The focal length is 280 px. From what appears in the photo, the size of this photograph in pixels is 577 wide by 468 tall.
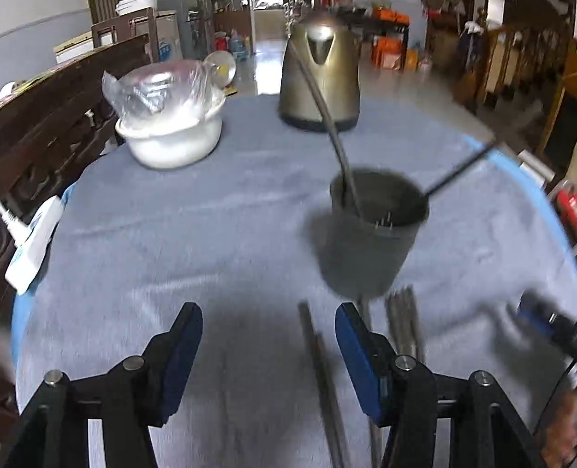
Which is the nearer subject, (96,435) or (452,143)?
(96,435)

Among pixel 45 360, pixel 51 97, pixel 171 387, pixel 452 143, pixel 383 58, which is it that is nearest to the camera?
pixel 171 387

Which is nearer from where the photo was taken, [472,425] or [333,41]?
[472,425]

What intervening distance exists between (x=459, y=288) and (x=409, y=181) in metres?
0.134

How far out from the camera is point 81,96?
41.0 cm

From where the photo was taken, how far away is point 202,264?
0.897 ft

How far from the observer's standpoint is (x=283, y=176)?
0.377m

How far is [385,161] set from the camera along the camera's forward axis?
410 millimetres

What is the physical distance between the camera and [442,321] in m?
0.230

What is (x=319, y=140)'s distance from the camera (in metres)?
0.450

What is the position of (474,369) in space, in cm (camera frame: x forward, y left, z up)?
(19.3, -17.0, -12.0)

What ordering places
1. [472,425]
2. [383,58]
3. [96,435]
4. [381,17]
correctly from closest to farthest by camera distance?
[472,425] < [96,435] < [381,17] < [383,58]

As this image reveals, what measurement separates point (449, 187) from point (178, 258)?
1.247ft

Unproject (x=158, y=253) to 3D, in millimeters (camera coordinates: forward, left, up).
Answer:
(281, 138, -20)

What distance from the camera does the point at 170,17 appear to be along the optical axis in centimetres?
163.7

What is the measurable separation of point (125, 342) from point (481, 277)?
368mm

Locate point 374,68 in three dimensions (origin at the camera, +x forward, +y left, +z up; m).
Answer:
(3.190, -1.184, 2.182)

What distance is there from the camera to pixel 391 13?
268.3 cm

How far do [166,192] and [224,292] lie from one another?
0.181 meters

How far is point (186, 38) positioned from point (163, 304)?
2.675 m

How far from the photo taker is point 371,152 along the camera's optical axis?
429mm

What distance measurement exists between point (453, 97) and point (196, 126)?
134.75 inches
